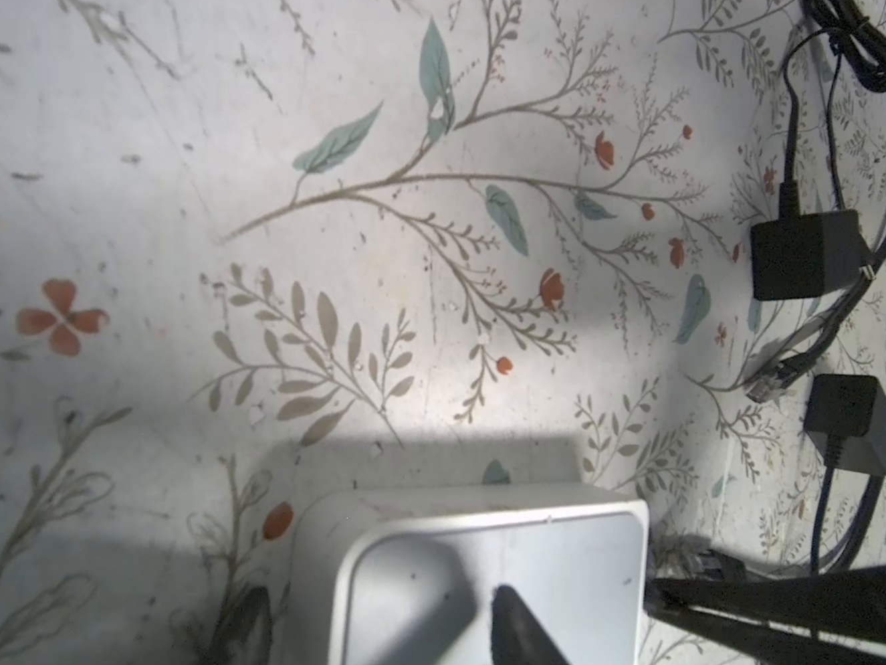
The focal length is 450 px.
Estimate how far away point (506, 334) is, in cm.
13.4
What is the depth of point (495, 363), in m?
0.132
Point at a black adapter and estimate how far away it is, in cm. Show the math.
Position in the image: (849, 424)
Edges: (843, 469), (860, 375)
Size in the image = sqrt((860 - 843)^2 + (469 - 375)^2) = 96 px
True size: about 5.2 cm
Distance from the camera = focal length * true size / size in the image = 450 * 5.2 / 96 = 24.4 cm
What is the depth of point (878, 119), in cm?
31.2
